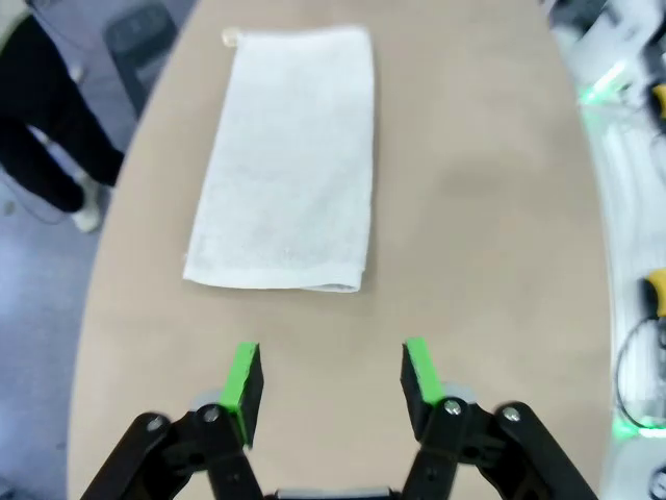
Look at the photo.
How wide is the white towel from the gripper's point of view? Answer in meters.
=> ~0.180 m.
